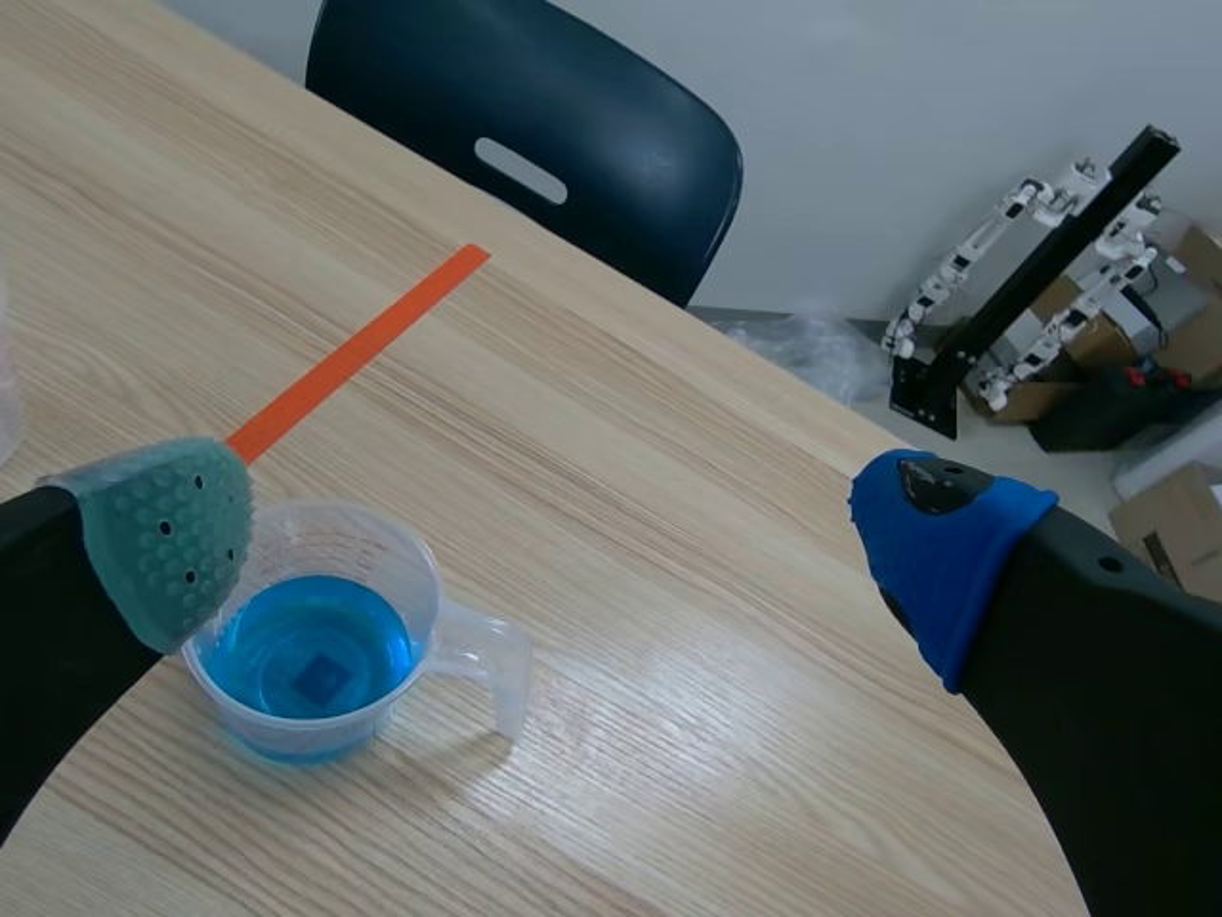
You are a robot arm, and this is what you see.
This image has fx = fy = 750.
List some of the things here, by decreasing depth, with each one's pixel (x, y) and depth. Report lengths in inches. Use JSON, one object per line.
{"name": "cardboard box", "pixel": [1026, 402], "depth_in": 76.0}
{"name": "cardboard box", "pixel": [1102, 342], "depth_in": 73.3}
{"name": "clear plastic bag", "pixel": [829, 354], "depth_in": 70.4}
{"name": "cardboard box", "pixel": [1173, 526], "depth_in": 70.3}
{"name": "dark blue plastic chair", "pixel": [650, 172], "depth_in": 27.2}
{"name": "orange tape strip", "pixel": [298, 400], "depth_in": 16.9}
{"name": "clear plastic measuring cup", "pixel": [335, 610], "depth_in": 13.3}
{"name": "clear plastic measuring cup", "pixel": [10, 409], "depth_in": 13.0}

